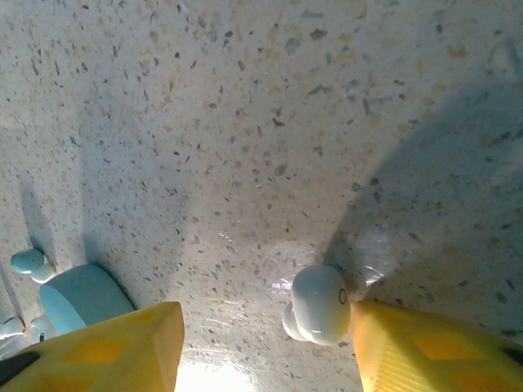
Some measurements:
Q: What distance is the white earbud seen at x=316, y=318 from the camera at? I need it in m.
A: 0.077 m
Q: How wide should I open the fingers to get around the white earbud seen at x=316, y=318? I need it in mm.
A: 15 mm
